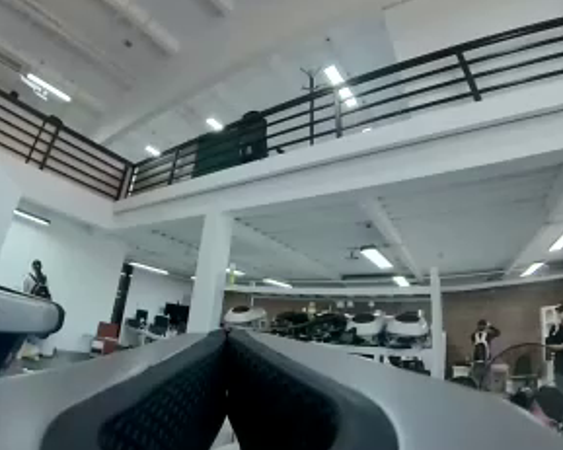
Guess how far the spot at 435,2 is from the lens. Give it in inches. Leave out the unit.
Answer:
113.4
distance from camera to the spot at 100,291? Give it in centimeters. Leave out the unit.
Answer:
533.6
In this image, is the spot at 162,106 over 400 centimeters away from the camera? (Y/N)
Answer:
Y
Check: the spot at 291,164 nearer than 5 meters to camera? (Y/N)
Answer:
Y
